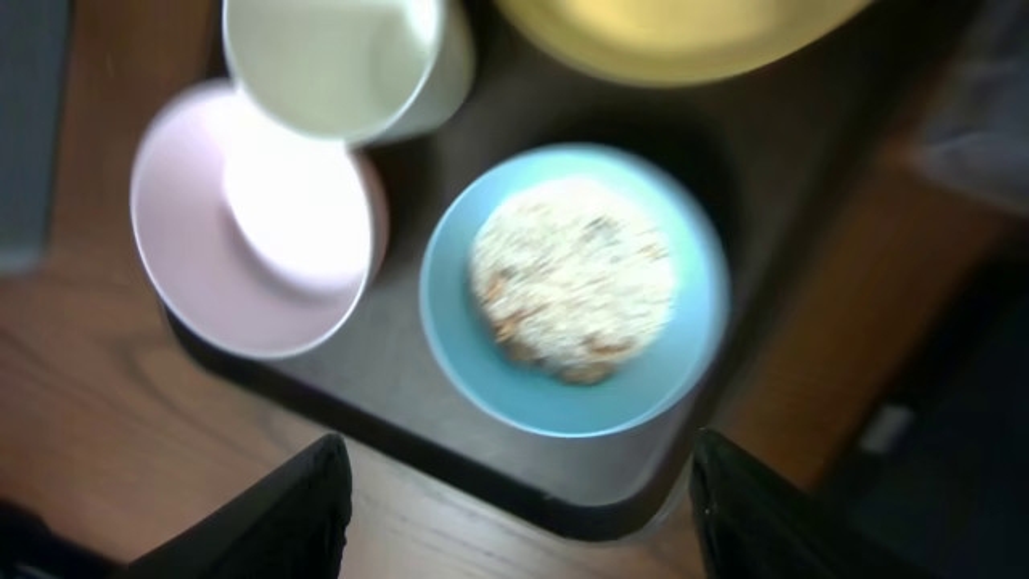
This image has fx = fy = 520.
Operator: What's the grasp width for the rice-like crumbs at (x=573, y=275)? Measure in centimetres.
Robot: 9.5
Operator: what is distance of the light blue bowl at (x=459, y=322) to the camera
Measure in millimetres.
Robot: 242
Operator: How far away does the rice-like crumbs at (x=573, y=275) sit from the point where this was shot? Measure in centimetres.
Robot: 24.9
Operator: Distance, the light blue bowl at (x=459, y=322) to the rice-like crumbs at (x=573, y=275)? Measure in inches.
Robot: 2.3
